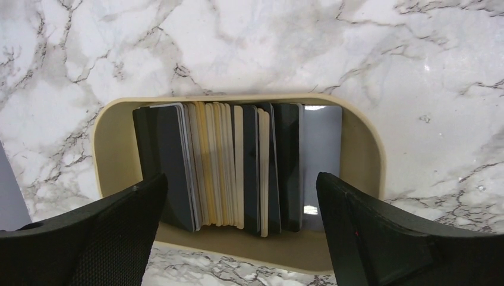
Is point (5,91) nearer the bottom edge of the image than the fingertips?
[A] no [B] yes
[A]
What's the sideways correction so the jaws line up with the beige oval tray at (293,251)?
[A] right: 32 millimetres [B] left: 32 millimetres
[A]
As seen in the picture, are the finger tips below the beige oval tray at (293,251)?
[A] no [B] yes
[A]
